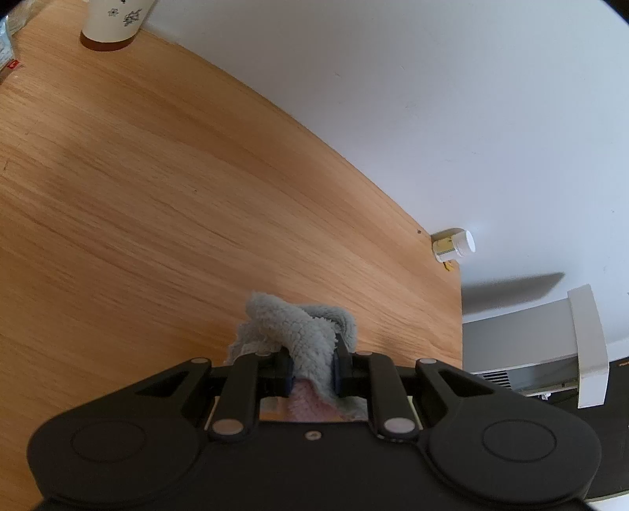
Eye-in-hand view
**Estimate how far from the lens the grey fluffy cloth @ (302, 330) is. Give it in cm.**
11.1

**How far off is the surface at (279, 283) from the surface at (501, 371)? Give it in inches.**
19.9

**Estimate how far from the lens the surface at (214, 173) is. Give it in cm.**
22.8

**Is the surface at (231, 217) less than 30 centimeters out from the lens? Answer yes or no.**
yes

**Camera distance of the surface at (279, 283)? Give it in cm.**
24.6

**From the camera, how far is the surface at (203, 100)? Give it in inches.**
9.3

